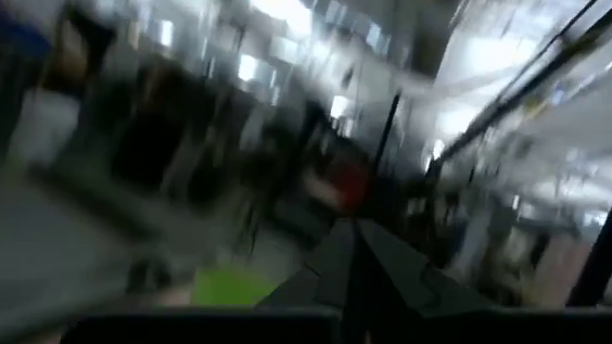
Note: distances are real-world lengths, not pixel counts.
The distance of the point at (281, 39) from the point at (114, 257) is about 3.14 m.
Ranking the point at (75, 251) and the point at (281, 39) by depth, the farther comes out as the point at (281, 39).
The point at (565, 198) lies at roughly 4.15 m from the camera.
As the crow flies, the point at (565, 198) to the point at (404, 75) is 2.52 m.
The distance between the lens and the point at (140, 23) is 4.22 m.
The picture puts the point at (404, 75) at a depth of 4.10 m.
